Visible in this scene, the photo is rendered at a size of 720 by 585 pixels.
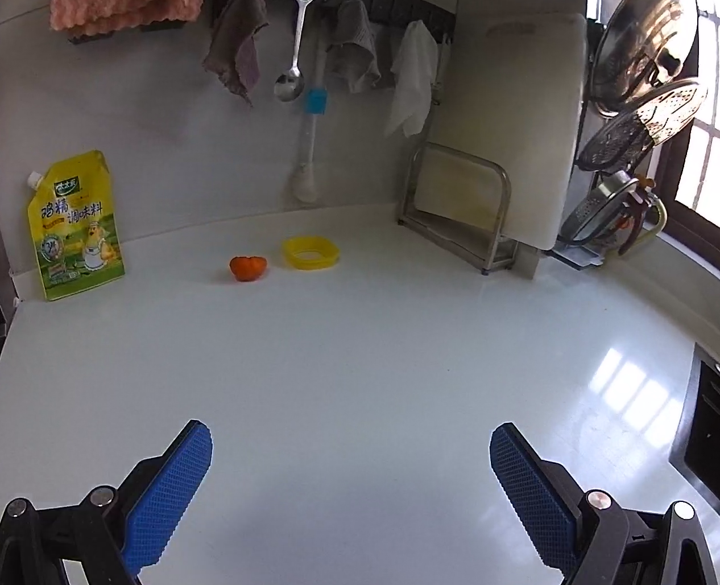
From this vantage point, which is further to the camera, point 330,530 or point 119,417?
point 119,417

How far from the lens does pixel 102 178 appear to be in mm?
340

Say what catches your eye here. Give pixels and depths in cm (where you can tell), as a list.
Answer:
- yellow seasoning pouch (75, 227): 33.2 cm
- orange scrap (248, 268): 40.3 cm
- yellow ring (310, 252)
- white desk (351, 378): 29.9 cm

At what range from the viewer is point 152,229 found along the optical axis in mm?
425

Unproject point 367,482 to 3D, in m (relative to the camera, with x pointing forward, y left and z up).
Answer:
(0.212, -0.005, -0.129)

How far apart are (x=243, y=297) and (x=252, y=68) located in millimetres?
273

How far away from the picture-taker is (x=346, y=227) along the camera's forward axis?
60.7cm

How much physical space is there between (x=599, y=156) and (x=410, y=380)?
1.484ft

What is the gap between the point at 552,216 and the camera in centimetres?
42.3

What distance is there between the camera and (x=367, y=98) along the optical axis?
19.87 inches

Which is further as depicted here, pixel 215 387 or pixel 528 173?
pixel 528 173

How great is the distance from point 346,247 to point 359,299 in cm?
14.6

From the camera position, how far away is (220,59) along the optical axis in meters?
0.295

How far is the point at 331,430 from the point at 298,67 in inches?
18.01

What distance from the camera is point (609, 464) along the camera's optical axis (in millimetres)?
232

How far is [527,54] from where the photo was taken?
1.323 ft

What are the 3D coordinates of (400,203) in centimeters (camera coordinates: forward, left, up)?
(66.0, -7.9, 17.4)

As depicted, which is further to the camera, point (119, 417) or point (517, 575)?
point (119, 417)
